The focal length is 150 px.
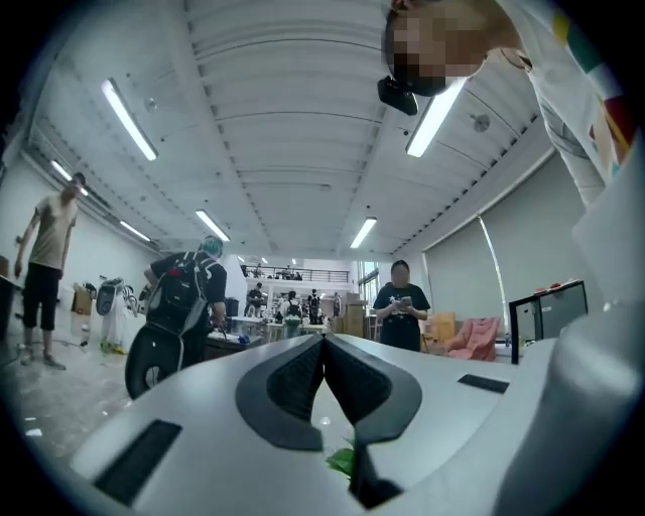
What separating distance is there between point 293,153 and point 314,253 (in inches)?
116.03

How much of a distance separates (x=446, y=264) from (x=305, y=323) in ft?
11.758

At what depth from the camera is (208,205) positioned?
2561 mm

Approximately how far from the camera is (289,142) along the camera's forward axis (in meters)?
1.545

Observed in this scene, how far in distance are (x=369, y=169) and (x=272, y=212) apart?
1.953m

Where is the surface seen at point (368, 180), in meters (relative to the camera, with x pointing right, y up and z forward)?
(0.658, 1.122, 1.959)

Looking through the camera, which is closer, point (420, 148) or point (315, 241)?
point (420, 148)

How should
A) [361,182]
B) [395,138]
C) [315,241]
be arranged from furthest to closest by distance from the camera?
[315,241]
[361,182]
[395,138]

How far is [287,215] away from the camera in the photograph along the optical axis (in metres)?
2.974

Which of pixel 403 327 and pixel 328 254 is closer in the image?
pixel 403 327

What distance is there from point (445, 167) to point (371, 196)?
48.35 inches

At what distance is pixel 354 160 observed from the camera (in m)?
1.769

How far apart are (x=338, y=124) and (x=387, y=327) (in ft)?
7.024

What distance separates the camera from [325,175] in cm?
204.3

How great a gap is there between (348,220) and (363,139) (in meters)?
1.633

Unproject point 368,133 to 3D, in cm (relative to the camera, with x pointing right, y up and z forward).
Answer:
(52.7, 143.5, 139.2)

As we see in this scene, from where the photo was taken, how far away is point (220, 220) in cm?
308.7

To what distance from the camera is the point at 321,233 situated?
3624 mm

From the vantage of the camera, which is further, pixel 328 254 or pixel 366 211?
pixel 328 254

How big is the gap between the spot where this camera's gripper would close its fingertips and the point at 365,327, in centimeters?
531.6

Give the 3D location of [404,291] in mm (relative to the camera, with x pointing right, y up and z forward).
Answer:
(788, -298, 1332)

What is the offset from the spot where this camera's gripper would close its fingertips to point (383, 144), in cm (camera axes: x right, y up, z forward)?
(68.6, 135.7, 129.5)

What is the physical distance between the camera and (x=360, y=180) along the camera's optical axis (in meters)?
2.079

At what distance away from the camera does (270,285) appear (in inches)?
187.52

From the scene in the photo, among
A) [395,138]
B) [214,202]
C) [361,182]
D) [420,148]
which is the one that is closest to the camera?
[420,148]

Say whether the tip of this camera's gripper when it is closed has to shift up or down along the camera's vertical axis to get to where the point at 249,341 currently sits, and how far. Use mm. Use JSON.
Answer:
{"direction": "down", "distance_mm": 703}

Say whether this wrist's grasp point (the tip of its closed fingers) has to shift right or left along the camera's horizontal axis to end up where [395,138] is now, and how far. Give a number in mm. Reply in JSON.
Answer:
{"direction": "right", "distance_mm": 846}
